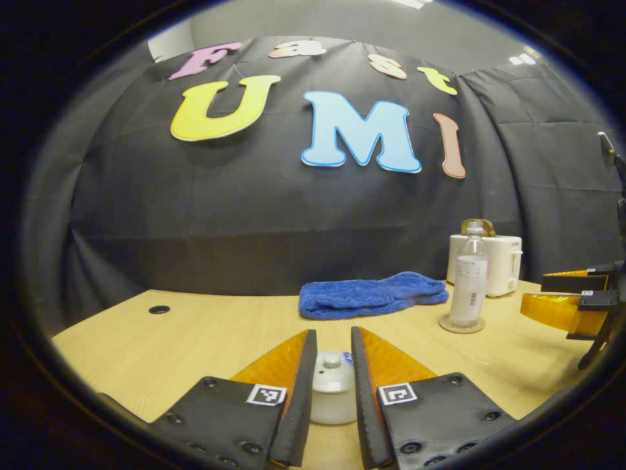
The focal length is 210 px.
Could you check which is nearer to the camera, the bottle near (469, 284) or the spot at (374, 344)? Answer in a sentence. Between the bottle near (469, 284) and the spot at (374, 344), the lens is nearest to the spot at (374, 344).
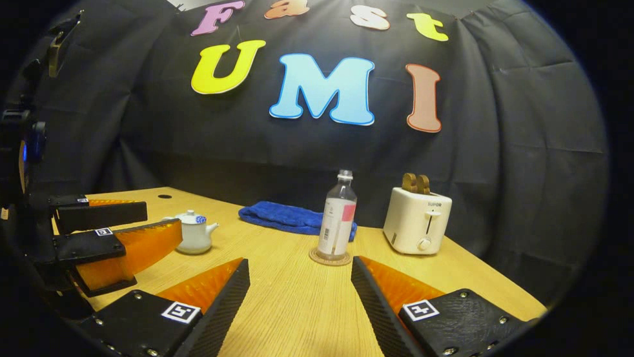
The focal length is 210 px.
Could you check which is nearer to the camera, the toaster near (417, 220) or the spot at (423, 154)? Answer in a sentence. Between the toaster near (417, 220) and the spot at (423, 154), the lens is nearest to the toaster near (417, 220).
